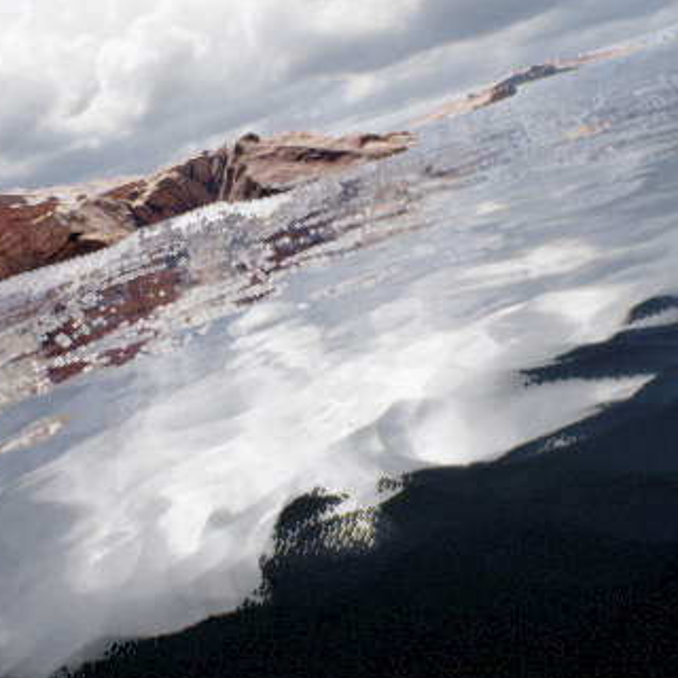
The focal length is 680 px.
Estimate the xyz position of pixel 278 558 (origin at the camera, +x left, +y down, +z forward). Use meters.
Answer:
(1.40, 4.75, 14.74)

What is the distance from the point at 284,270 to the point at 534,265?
726 inches

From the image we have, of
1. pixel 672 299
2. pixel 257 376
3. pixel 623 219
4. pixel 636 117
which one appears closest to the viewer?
pixel 672 299

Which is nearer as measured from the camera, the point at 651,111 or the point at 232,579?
the point at 232,579

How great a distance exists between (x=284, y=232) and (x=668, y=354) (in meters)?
46.5

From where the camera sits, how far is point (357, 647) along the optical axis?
1188cm

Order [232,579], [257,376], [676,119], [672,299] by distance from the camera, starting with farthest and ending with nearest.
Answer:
1. [676,119]
2. [257,376]
3. [672,299]
4. [232,579]

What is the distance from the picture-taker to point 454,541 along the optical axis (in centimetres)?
1417

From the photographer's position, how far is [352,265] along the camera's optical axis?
41.4 meters

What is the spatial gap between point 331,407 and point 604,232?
1862 centimetres

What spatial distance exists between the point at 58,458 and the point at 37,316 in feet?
121

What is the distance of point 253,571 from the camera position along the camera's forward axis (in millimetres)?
14471

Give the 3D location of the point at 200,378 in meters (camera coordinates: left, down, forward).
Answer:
(5.96, 1.66, 28.02)

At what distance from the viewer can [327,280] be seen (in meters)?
39.4

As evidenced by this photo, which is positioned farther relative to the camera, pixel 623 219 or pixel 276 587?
pixel 623 219

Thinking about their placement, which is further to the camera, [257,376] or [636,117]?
[636,117]

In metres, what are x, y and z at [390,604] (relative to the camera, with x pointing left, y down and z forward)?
(-0.82, 4.82, 12.74)

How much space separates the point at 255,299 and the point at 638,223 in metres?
19.2

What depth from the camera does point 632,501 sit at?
47.0 feet

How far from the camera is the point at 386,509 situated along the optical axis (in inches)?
620

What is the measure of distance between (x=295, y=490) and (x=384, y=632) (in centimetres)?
569

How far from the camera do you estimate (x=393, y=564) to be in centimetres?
1384

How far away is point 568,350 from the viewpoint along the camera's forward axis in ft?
72.0
